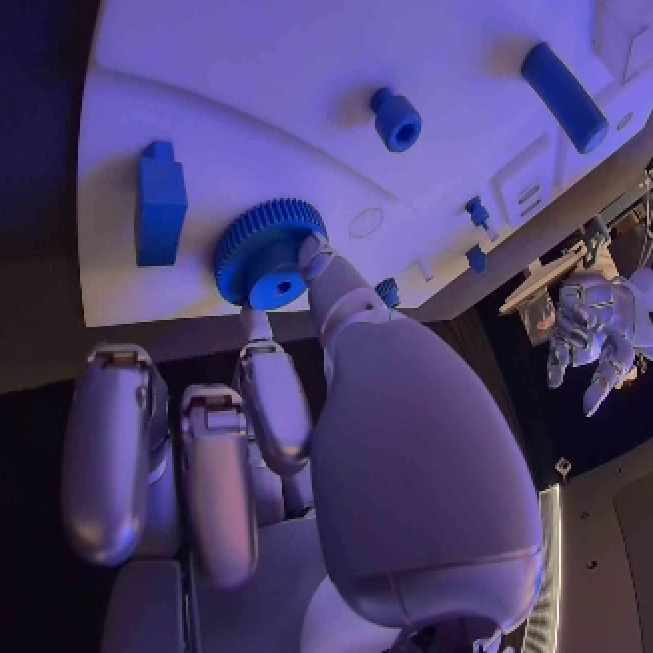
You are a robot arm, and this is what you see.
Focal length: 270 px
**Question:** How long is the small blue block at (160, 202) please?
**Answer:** 3.1 cm

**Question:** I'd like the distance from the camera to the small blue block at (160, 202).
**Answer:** 5.6 cm

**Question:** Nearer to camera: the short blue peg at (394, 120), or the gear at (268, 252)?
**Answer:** the short blue peg

